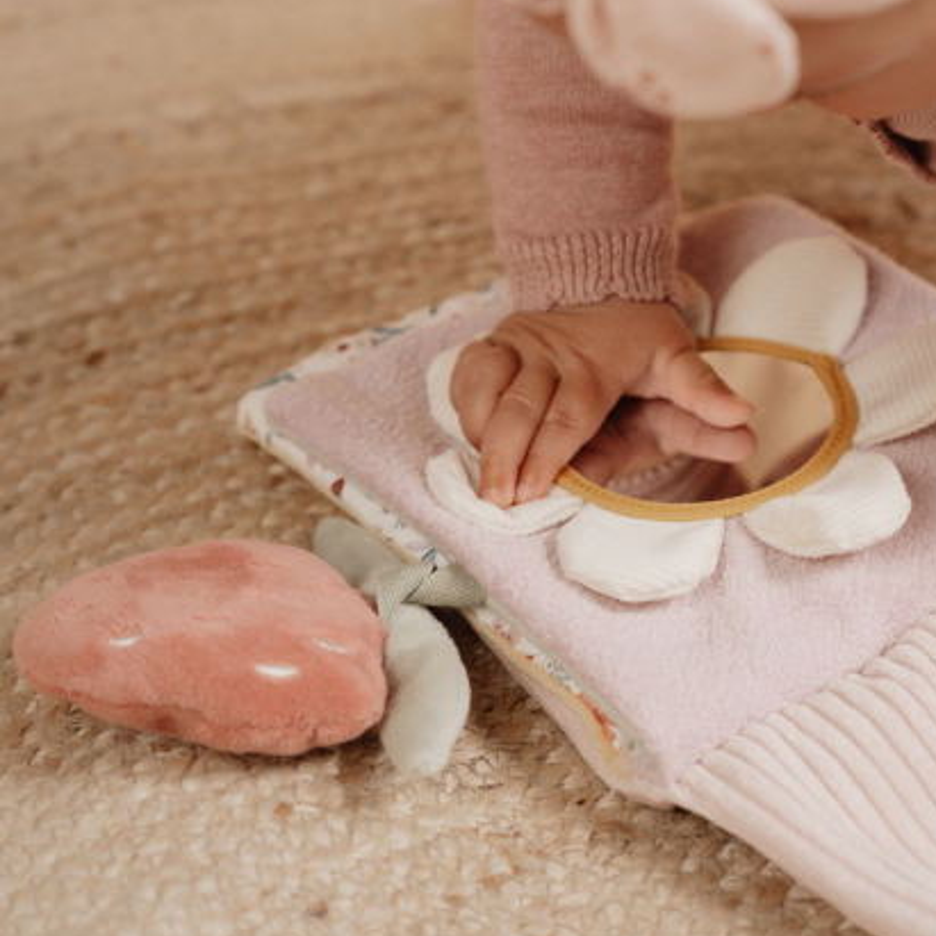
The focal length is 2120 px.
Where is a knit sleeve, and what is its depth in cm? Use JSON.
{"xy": [570, 171], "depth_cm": 66.0}
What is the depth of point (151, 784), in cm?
54.1
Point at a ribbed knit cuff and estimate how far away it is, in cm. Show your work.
Location: (593, 267)
Edges: (506, 272), (675, 263)
Size in pixels = √((675 - 506)² + (272 - 263)²) = 169 px
Physical size ≈ 5.2 cm
Distance = focal length · physical size / size in pixels = 2120 · 5.2 / 169 = 65.2 cm
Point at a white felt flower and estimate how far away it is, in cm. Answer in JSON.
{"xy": [791, 508], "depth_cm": 57.2}
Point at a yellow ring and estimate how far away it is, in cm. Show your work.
Location: (761, 495)
Edges: (611, 511), (852, 390)
Size in pixels = √((852 - 611)² + (511 - 390)²) = 270 px
Physical size ≈ 7.8 cm
Distance = focal length · physical size / size in pixels = 2120 · 7.8 / 270 = 61.2 cm
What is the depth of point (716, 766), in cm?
51.7
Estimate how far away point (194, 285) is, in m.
0.74
